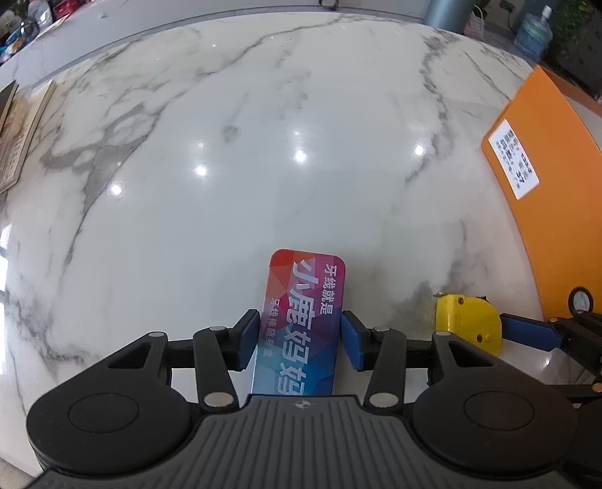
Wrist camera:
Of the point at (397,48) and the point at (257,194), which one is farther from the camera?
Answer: the point at (397,48)
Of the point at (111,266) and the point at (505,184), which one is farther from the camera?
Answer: the point at (505,184)
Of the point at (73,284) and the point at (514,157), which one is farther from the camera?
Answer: the point at (514,157)
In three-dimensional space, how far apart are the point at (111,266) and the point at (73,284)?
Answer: about 0.042 meters
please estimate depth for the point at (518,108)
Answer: about 0.168 meters
